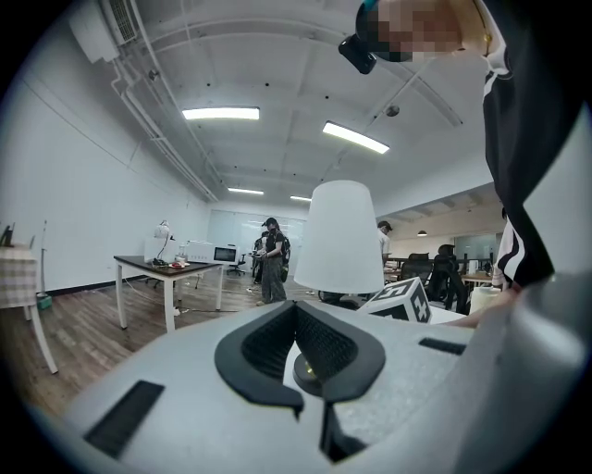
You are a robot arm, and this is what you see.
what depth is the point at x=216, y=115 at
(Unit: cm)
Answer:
141 centimeters
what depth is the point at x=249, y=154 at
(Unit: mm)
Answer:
3519 millimeters
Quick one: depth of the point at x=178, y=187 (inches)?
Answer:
118 inches
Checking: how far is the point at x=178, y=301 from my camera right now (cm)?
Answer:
165 centimeters
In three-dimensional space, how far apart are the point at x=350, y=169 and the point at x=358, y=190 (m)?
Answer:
4.29 meters
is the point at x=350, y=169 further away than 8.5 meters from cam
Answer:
no
